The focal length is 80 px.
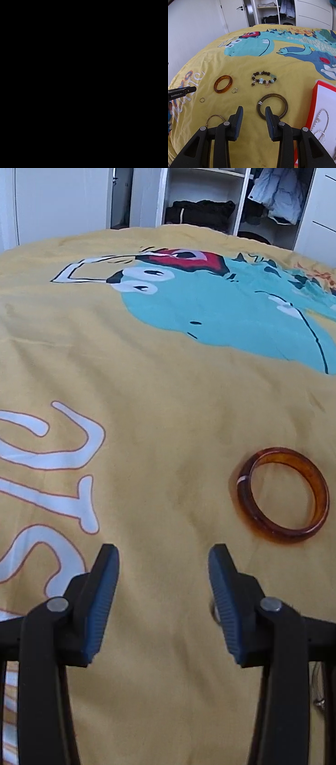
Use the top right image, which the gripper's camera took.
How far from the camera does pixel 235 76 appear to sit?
28.5cm

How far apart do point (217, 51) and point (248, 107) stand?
462 mm

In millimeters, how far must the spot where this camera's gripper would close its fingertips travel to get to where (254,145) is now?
90

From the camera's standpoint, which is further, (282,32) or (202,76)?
(282,32)

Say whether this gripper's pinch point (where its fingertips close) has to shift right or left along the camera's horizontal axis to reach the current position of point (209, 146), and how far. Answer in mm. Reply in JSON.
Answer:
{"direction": "left", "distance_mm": 44}

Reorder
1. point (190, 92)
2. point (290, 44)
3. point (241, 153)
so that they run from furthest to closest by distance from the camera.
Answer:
1. point (290, 44)
2. point (190, 92)
3. point (241, 153)

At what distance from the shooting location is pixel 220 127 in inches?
2.54

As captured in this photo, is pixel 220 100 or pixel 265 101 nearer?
pixel 265 101

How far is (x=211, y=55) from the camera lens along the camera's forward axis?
0.470 metres

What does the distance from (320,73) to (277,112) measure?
223 mm

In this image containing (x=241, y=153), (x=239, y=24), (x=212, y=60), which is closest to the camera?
(x=241, y=153)

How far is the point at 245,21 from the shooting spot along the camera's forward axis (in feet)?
4.380

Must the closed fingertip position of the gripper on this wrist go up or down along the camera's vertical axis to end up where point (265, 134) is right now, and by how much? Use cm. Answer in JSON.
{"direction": "down", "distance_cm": 6.7}

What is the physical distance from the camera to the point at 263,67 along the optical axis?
283mm

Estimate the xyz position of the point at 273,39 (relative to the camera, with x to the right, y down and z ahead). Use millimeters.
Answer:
(142, -297, 454)

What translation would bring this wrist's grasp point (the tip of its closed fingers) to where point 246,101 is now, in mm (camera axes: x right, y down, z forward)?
(-20, 5, 87)

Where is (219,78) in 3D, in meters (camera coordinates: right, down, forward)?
(-0.128, -0.025, 0.294)

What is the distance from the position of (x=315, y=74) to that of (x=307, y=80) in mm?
49

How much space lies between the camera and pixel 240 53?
388mm

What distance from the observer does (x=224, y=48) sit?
49.8 cm

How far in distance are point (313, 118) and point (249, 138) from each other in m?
0.163

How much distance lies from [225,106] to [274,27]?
940 millimetres

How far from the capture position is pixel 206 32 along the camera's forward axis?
1393 mm

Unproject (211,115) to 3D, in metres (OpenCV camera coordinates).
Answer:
(-0.123, 0.094, 0.204)

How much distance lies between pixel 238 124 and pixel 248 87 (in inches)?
6.73

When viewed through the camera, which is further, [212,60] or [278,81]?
[212,60]

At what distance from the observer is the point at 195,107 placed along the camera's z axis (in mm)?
228
